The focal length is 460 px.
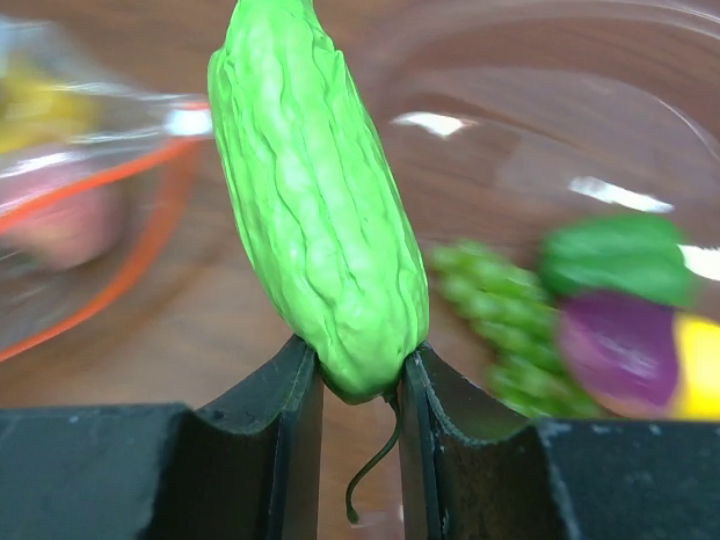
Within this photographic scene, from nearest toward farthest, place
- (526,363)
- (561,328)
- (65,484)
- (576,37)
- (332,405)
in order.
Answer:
1. (65,484)
2. (561,328)
3. (526,363)
4. (332,405)
5. (576,37)

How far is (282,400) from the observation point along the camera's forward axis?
0.273 feet

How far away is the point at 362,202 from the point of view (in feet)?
0.365

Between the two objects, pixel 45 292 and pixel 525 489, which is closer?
pixel 525 489

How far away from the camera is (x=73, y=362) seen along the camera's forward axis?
0.990 feet

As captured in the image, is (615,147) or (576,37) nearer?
(576,37)

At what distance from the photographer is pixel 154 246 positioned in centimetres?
32.7

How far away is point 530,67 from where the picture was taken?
392 mm

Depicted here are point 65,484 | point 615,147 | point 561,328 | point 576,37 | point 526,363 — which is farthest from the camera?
point 615,147

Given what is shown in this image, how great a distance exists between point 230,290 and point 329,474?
0.142 m

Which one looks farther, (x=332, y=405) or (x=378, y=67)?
(x=378, y=67)

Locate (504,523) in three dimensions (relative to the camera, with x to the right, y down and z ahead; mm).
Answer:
(15, 25, 45)

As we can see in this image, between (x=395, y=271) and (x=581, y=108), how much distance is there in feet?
1.169

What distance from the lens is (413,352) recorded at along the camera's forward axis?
4.45 inches

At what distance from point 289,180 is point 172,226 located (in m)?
0.254

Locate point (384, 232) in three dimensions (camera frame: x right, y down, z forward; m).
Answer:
(0.006, -0.009, 0.112)

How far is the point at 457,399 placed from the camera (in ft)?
0.273

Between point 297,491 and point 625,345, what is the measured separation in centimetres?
21.6

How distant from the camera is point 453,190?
35.7 centimetres

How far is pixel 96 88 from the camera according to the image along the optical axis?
35.8 cm

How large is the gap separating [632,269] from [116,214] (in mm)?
349

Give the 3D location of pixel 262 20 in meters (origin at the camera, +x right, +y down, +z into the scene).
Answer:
(-0.024, -0.062, 0.113)

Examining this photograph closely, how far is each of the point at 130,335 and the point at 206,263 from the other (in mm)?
70
